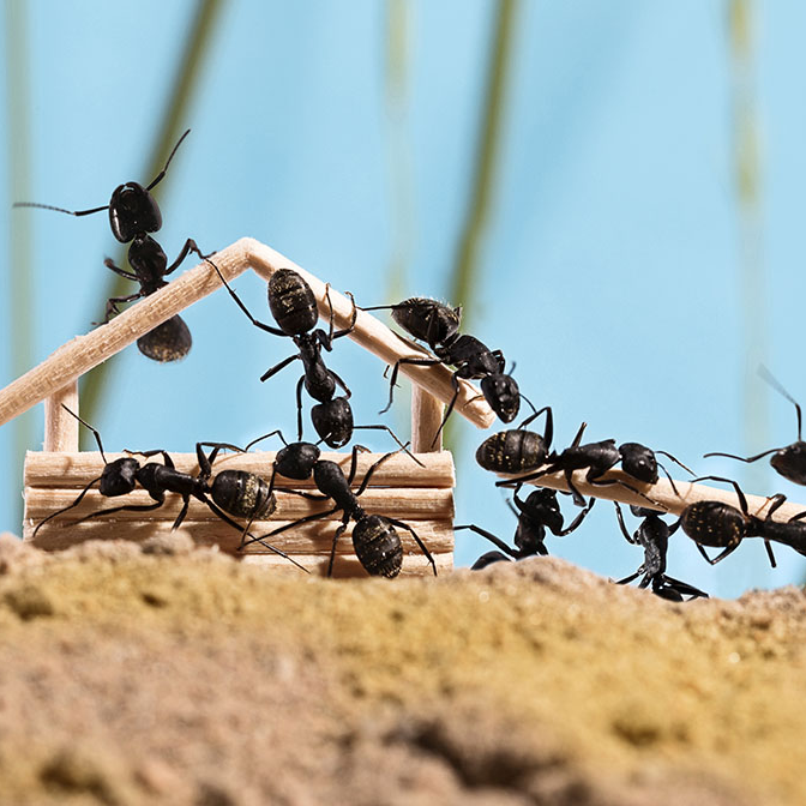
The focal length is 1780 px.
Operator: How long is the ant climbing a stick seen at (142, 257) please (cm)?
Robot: Approximately 1.2 centimeters
